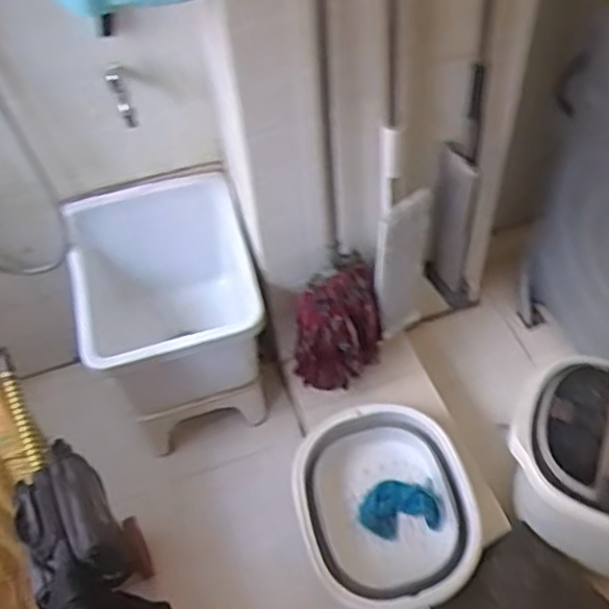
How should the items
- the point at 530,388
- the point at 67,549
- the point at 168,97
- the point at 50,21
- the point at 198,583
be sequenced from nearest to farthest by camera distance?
the point at 67,549 → the point at 50,21 → the point at 168,97 → the point at 530,388 → the point at 198,583

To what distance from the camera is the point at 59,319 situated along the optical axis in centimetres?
151.6

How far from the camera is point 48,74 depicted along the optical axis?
1.020 metres

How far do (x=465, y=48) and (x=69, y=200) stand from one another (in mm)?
730

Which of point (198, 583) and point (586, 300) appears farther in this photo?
point (586, 300)

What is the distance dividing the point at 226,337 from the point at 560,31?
90.0 centimetres

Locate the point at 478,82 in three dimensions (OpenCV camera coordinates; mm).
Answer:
(291, -372, 1159)

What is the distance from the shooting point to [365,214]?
49.19 inches

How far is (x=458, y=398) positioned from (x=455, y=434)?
88 mm

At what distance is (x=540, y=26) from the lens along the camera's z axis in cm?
142.9

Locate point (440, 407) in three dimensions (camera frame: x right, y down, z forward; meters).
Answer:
(0.304, 0.228, 1.592)

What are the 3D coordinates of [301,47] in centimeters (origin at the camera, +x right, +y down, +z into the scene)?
(-0.4, -36.1, 99.1)

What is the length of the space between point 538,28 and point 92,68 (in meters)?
0.929

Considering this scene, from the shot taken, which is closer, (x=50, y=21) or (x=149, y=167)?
(x=50, y=21)

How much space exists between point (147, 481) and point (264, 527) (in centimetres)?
28.3

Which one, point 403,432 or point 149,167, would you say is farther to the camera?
point 403,432

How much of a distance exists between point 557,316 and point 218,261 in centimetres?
82.0

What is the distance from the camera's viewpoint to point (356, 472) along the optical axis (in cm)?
144.3

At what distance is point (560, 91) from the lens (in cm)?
146.1

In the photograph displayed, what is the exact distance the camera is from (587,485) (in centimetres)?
116.1

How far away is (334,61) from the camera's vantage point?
1024 mm

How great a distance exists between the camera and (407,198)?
120.3 cm

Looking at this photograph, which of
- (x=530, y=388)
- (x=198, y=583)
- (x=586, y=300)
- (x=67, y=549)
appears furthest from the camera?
(x=586, y=300)
